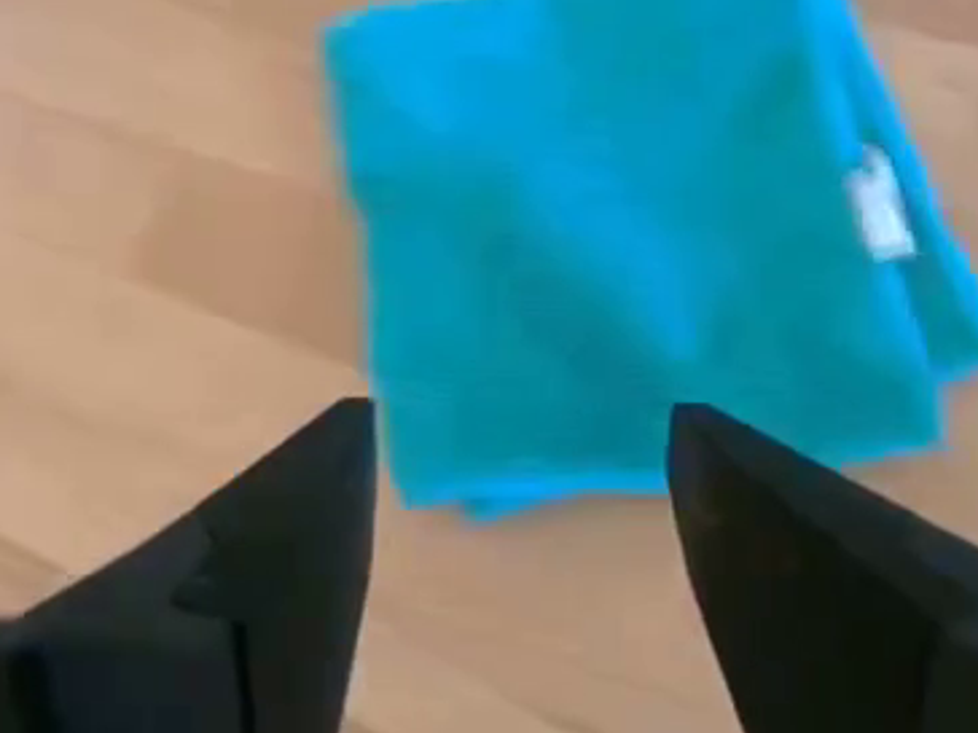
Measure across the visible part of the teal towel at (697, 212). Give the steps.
Actual size: about 15.6 cm
Edges: (372, 313), (911, 147)
Size in the image = sqrt((911 - 372)^2 + (313 - 147)^2) = 564 px
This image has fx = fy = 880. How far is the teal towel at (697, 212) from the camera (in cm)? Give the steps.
Distance from the camera = focal length * actual size / size in the image = 880 * 15.6 / 564 = 24.3 cm
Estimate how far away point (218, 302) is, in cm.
28.3
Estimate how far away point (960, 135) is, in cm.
23.3
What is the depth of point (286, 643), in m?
0.063
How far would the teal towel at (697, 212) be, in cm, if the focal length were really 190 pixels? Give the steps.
Distance from the camera = focal length * actual size / size in the image = 190 * 15.6 / 564 = 5.3 cm
